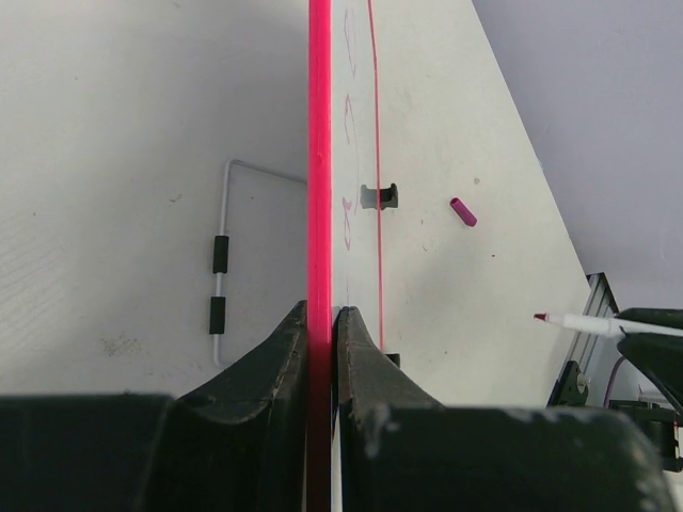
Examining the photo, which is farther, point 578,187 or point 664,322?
point 578,187

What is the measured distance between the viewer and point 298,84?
0.399 m

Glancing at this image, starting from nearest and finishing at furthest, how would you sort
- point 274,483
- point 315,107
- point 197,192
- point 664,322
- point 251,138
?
1. point 274,483
2. point 315,107
3. point 664,322
4. point 197,192
5. point 251,138

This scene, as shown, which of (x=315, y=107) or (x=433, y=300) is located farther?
(x=433, y=300)

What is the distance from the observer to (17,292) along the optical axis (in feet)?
0.804

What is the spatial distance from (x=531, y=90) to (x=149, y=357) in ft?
2.164

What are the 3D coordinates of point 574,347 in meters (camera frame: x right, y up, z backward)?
(0.365, -0.143, -0.715)

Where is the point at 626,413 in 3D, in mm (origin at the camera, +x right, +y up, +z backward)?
(356, -196, -566)

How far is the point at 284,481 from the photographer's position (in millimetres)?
72

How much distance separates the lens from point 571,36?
2.066 feet

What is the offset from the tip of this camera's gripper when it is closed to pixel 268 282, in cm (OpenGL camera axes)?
(-5.1, -0.1, -20.3)

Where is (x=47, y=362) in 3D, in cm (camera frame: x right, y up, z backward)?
(-16.1, -5.8, -25.0)

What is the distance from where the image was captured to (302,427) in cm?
9.6

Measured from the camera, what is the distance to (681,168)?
64.6 centimetres

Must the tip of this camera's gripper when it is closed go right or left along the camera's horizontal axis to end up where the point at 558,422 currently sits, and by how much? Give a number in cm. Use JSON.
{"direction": "right", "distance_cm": 2.0}

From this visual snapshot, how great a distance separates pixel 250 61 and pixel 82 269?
0.207 metres

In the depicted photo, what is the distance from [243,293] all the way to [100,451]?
310mm

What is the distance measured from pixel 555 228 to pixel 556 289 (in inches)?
3.80

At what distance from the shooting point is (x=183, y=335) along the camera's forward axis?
30.3cm

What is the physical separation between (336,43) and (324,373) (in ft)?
0.303

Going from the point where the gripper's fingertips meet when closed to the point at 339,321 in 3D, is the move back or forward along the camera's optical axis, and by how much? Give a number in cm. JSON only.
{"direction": "back", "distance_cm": 2.6}

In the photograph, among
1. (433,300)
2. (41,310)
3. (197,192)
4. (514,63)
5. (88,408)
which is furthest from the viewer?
(514,63)

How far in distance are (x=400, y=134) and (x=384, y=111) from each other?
0.030 m

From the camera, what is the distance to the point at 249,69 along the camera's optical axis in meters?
0.366

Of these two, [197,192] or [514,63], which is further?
[514,63]

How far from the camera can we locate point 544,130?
72.2 centimetres

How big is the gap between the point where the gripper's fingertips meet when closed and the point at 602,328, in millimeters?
157
